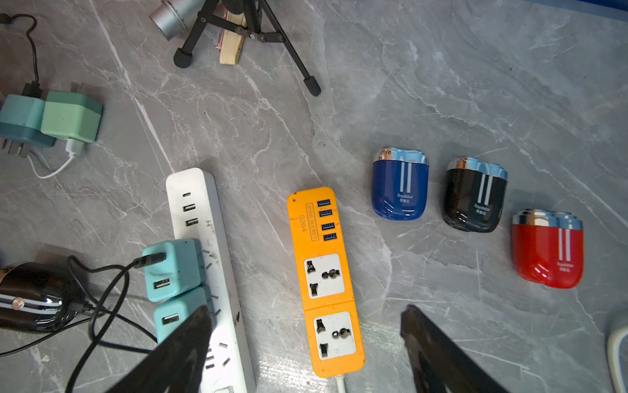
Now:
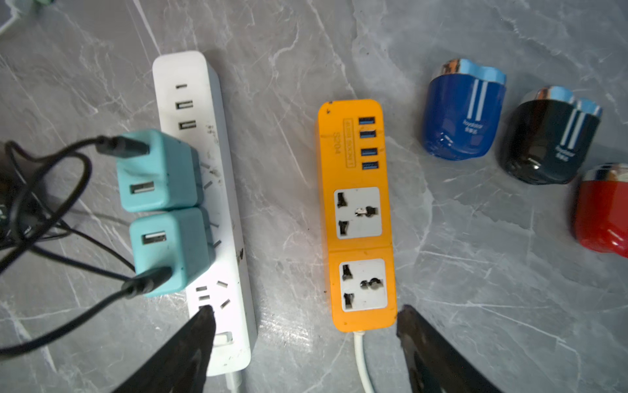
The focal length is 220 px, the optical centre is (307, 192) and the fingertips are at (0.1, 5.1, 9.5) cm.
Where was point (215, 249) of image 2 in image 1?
[216, 316]
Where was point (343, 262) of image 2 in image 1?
[316, 318]
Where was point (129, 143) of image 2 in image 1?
[153, 257]
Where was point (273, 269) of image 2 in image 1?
[265, 326]
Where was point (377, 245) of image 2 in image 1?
[342, 300]
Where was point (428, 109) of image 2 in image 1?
[373, 184]
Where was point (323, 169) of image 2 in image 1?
[294, 243]
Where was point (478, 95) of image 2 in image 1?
[405, 174]
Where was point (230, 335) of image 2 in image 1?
[231, 388]
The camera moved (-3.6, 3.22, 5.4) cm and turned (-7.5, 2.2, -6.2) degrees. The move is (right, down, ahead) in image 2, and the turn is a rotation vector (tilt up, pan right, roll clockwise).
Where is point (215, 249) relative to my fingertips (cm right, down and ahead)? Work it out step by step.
Same point in image 1: (216, 316)
Lens distortion: small, but non-square pixels can throw off triangulation
Depth by eye ≈ 16.1 cm
Right of the camera ≈ -6.7 cm
Down from the camera ≈ 3.9 cm
From the fingertips = (right, down, depth) - fingertips = (-6.7, 3.9, 16.1) - (0.1, 5.1, 9.5) = (-6.8, -1.2, 6.6) cm
Is that point where the fingertips would close? no
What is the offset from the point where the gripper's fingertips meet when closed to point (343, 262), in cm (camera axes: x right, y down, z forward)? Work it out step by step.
Same point in image 1: (316, 318)
Lens distortion: small
Corrected for the turn = (316, 318) rotated by (7.5, -2.2, 6.2) degrees = (296, 282)
Disparity in x = 296 - 343 = -47 px
Pixels from centre = 296 - 307 = -11 px
Depth = (focal length · move right - pixels from centre · move ahead) / disparity = (220 · (-3.6) - (-11) · 5.4) / (-47) = (-792 - (-59.4)) / (-47) = -732.6 / (-47) = 15.6 cm
Right of the camera ≈ 2.6 cm
Down from the camera ≈ 4.7 cm
From the fingertips = (right, down, depth) - fingertips = (2.6, 4.7, 15.6) - (0.1, 5.1, 9.5) = (2.5, -0.4, 6.1) cm
Is that point where the fingertips would close? no
